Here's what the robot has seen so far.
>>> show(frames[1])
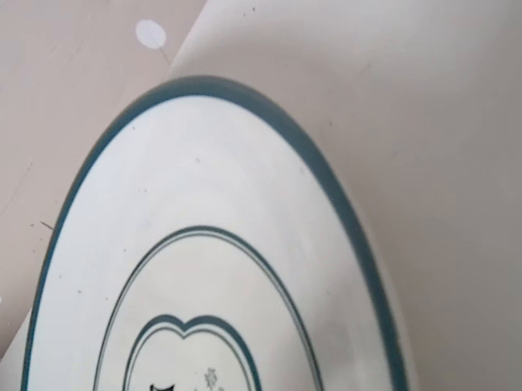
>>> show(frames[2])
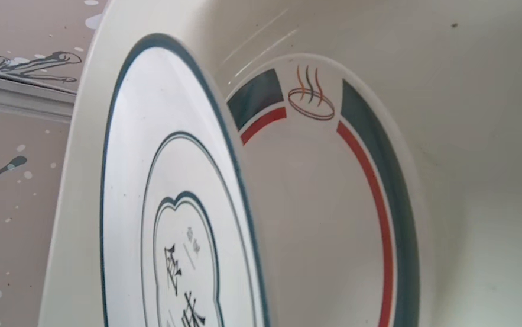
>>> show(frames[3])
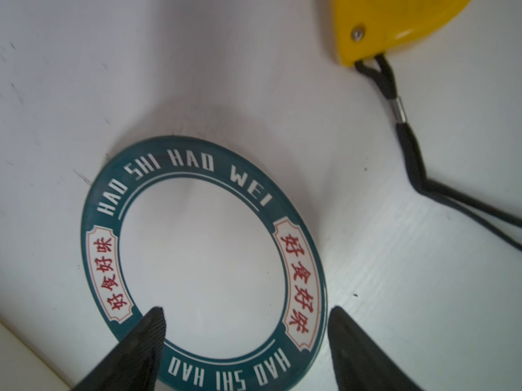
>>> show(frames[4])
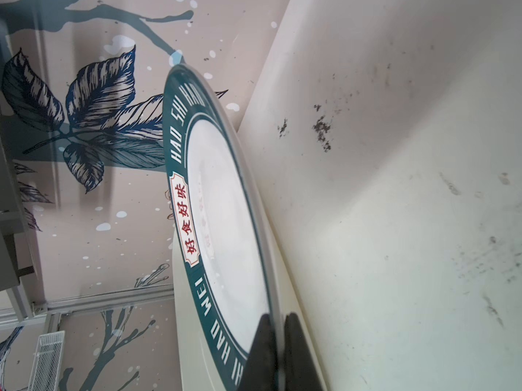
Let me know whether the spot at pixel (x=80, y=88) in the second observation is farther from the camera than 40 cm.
Nope.
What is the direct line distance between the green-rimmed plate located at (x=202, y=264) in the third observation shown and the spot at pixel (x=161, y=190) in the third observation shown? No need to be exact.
6 cm.
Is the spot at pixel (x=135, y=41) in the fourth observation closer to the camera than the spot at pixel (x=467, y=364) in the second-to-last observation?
Nope.
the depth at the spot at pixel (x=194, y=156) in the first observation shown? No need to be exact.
15 cm.
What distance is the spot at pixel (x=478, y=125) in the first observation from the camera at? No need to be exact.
10 cm.
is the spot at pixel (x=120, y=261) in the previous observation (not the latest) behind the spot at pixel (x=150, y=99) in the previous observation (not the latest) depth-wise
Yep.
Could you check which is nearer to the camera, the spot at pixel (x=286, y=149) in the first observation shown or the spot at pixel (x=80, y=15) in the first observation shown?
The spot at pixel (x=286, y=149) in the first observation shown.
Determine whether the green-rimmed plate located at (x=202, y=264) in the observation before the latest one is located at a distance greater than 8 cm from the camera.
Yep.
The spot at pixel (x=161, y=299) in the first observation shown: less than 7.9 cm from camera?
Nope.
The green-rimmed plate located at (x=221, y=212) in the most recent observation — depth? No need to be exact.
17 cm.
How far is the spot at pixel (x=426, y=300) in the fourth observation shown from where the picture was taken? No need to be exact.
20 cm.
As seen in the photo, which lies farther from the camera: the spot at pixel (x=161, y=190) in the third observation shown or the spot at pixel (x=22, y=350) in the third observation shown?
The spot at pixel (x=22, y=350) in the third observation shown.
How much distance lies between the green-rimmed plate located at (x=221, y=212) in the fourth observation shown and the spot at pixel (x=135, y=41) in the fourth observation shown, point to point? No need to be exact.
37 cm.
